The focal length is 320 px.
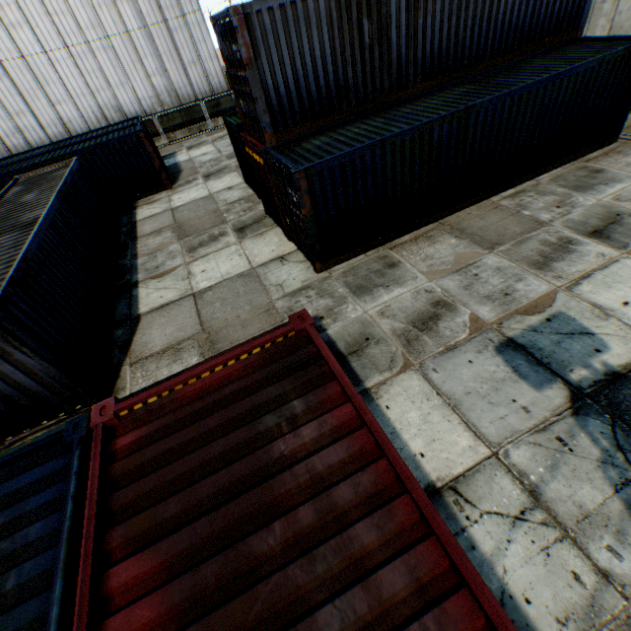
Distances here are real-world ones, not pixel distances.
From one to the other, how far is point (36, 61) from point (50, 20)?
2846 mm

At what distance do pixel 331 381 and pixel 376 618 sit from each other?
1766 mm

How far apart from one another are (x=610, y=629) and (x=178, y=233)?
1516 centimetres

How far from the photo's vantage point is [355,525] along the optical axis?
2309mm

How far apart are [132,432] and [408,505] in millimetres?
2747

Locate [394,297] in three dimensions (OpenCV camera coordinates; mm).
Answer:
(2034, -467, 8086)

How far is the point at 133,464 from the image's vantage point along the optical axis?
9.84 feet

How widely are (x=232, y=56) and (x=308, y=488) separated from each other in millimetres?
10797

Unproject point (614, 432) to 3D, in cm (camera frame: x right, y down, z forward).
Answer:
(472, 184, 497)

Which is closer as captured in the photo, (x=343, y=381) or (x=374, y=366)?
(x=343, y=381)

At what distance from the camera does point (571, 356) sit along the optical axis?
6012 millimetres

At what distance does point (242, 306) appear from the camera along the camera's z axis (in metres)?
9.05

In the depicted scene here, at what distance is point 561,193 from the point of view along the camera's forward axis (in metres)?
9.91

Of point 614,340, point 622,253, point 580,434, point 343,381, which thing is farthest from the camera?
point 622,253

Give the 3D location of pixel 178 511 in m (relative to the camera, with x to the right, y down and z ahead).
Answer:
(-1.13, 1.63, 2.62)

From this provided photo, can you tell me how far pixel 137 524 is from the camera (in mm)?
2611

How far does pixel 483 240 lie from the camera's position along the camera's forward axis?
903cm

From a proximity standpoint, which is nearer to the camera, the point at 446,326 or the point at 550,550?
the point at 550,550

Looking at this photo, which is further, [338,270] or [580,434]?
[338,270]

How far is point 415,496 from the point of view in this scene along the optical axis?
227 cm

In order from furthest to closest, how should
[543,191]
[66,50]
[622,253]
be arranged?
1. [66,50]
2. [543,191]
3. [622,253]

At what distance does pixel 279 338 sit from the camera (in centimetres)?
374

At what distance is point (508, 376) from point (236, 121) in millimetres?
13565
